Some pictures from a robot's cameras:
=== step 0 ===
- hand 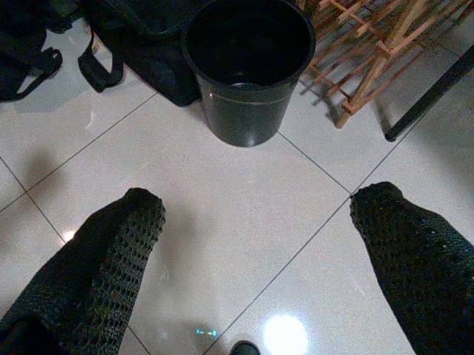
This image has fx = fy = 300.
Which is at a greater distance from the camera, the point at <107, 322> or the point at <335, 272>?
The point at <335, 272>
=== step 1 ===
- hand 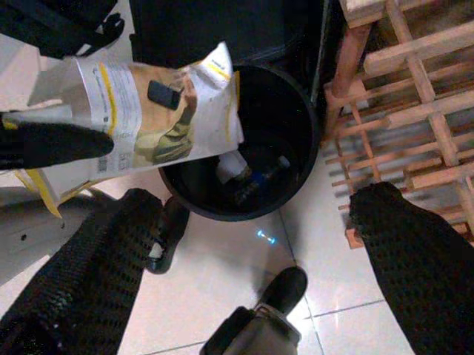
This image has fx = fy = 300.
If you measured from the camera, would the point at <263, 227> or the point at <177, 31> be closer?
The point at <177, 31>
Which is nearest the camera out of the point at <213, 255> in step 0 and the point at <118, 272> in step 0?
The point at <118, 272> in step 0
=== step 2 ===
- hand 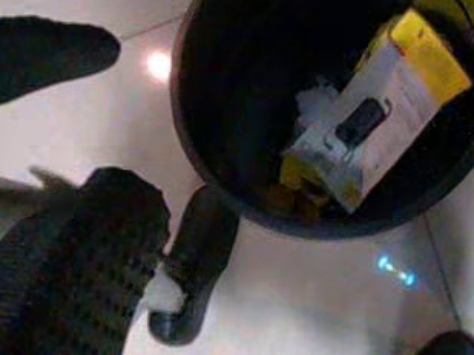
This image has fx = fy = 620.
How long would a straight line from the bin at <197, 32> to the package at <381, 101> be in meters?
0.19 m
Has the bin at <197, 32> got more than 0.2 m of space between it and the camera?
Yes
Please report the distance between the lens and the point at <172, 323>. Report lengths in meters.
0.70 m
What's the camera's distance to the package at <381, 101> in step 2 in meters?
0.57 m
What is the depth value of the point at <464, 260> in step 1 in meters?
0.06 m
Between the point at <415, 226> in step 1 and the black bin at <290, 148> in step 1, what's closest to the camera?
The point at <415, 226> in step 1
